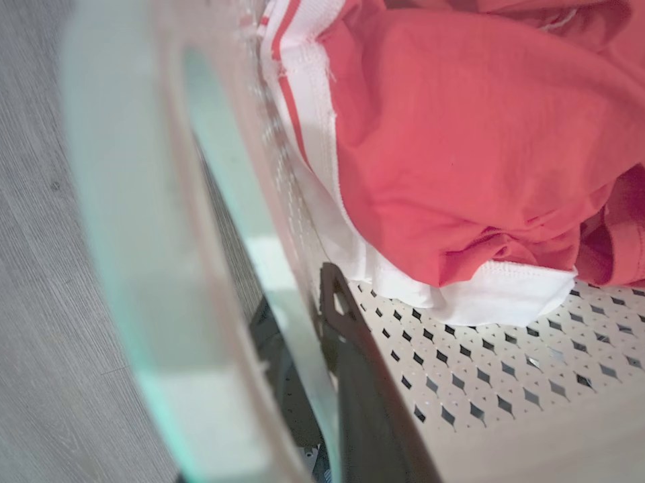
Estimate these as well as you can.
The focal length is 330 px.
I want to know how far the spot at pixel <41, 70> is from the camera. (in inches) 12.7 inches
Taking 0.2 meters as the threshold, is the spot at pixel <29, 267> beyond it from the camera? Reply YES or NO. YES
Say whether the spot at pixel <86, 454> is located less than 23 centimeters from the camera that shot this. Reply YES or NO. NO
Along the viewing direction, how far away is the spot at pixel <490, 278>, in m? 0.162 meters
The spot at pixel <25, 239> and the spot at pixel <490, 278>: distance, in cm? 46.9 centimeters
